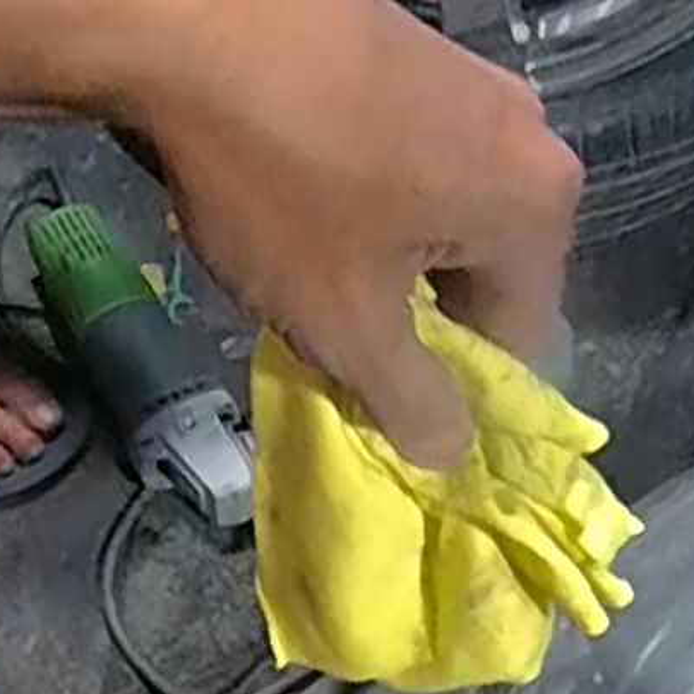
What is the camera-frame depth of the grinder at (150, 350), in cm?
77.1
